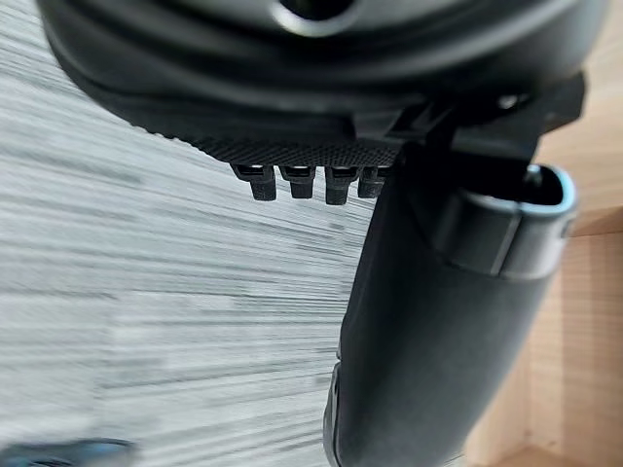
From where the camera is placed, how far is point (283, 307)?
656 millimetres

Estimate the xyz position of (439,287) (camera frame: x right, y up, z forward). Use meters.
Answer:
(0.018, -0.006, 0.047)

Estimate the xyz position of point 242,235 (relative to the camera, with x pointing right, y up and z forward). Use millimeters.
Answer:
(-173, 24, 613)

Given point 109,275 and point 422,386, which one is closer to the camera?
point 422,386

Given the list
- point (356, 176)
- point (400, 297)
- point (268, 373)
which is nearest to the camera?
point (400, 297)

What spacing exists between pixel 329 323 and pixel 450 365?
692mm

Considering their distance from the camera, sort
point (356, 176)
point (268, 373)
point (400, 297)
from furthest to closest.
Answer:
1. point (268, 373)
2. point (356, 176)
3. point (400, 297)

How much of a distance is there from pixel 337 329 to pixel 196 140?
0.713 meters

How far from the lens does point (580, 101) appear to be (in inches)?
1.91

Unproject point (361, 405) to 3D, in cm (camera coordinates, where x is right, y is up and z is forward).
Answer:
(0.8, -3.4, 6.3)

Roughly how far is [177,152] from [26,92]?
8.74 inches

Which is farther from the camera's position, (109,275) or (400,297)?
(109,275)

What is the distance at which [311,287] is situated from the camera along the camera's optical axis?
704 millimetres

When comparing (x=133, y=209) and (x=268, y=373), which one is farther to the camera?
(x=268, y=373)

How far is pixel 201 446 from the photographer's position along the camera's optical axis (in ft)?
1.754

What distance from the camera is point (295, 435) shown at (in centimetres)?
64.5

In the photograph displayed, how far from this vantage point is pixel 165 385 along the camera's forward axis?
0.511 metres

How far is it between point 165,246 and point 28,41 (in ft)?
1.245

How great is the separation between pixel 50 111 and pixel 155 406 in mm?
508

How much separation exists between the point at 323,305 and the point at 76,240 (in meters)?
0.491

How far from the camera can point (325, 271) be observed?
73.0 centimetres

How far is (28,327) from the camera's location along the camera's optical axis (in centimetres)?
41.7

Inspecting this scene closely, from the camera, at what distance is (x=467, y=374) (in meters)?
0.051
